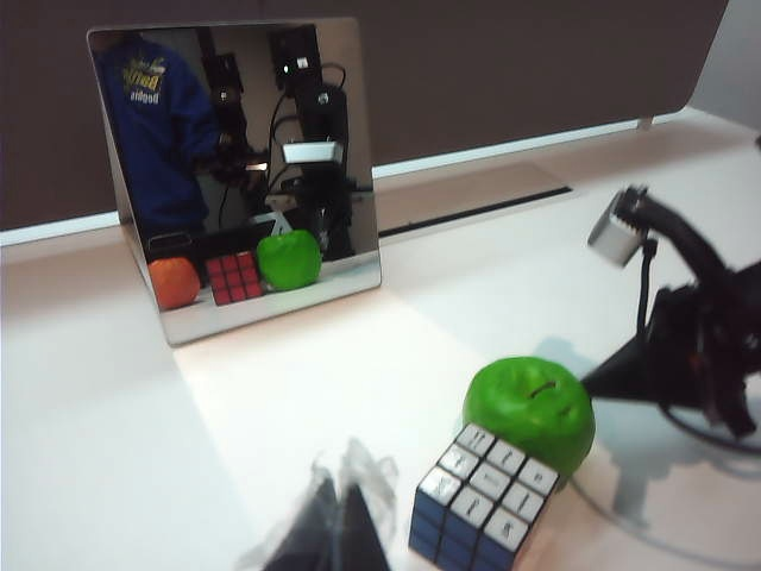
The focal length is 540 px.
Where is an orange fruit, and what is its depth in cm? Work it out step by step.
Location: (175, 280)
Edge pixels: (169, 259), (182, 305)
Apparent size = √((182 - 169)² + (305 - 259)²) = 48 px
Actual size ≈ 3.9 cm
Depth = focal length · actual size / apparent size = 540 · 3.9 / 48 = 43.9 cm
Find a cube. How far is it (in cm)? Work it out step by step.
Location: (482, 499)
Edge pixels: (423, 477), (528, 535)
Apparent size = √((528 - 423)² + (535 - 477)²) = 120 px
Actual size ≈ 5.7 cm
Depth = focal length · actual size / apparent size = 540 · 5.7 / 120 = 25.6 cm
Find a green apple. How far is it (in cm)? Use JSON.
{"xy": [524, 399], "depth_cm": 31.5}
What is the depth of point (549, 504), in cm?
33.8
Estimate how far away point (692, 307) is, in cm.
29.7
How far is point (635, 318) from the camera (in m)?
0.500
